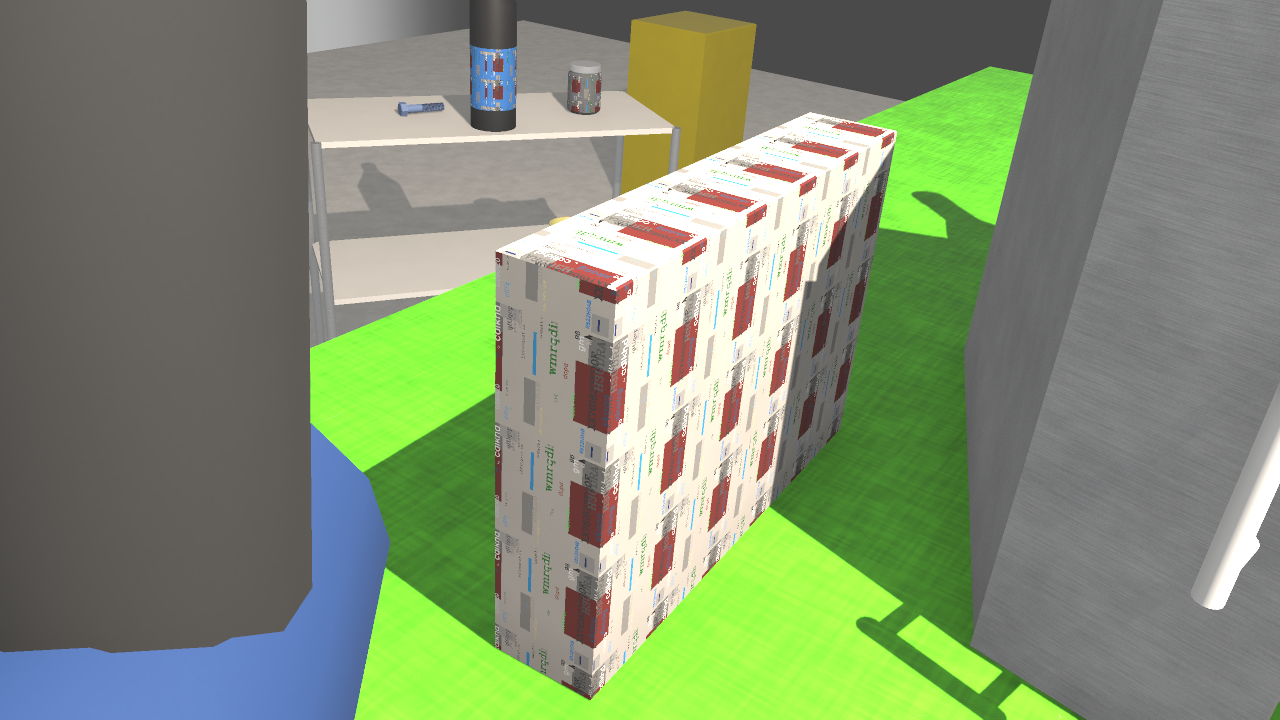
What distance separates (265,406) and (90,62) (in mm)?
63

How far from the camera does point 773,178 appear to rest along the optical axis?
18.09 inches

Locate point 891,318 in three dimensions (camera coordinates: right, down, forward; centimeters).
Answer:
(20.0, -3.3, 79.8)

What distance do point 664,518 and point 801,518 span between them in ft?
0.47

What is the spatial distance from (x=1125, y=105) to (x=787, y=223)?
143 millimetres

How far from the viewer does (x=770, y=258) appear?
45.0 cm

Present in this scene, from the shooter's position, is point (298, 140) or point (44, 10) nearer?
point (44, 10)

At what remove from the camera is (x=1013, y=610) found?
44.9cm

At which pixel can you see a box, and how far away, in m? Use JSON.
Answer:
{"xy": [670, 381], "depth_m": 0.400}

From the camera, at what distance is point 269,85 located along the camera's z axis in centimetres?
14.7

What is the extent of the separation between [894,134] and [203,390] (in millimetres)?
462

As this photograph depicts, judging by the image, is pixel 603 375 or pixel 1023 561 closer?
pixel 603 375

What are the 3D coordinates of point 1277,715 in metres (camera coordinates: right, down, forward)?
(0.286, 0.160, 0.451)

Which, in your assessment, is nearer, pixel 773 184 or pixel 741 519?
pixel 773 184

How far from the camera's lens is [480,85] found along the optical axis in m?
1.90

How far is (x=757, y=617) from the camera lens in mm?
484

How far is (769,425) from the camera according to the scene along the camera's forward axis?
1.708 ft

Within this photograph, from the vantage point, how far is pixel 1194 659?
39.4 centimetres
